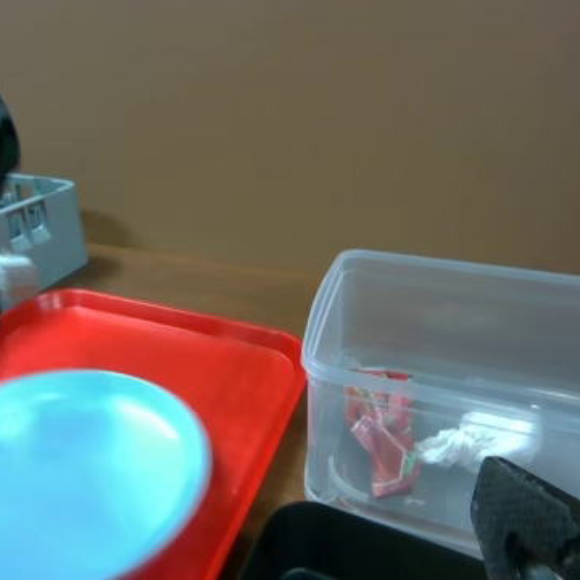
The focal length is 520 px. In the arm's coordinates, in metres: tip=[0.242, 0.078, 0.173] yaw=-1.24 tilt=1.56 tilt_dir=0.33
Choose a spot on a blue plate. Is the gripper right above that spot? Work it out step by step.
Blue plate: pixel (82, 448)
Spot straight below the gripper: below the picture
Offset right in the picture ≈ -0.094 m
Offset up in the picture ≈ 0.205 m
Picture right, in the arm's axes = (cos(yaw), sin(yaw)) = (cos(-1.24), sin(-1.24)) = (0.325, -0.946)
Picture up, in the arm's axes = (-sin(yaw), cos(yaw)) = (0.946, 0.325)
Move = offset right × picture right + offset up × picture up = -0.094 × (0.325, -0.946) + 0.205 × (0.946, 0.325) = (0.163, 0.156) m
Goal = tip + move = (0.242, 0.078) + (0.163, 0.156) = (0.405, 0.234) m
Length of the move = √(0.163² + 0.156²) = 0.226 m
Lined up (within 0.02 m)? 0.226 ≥ 0.02, so no
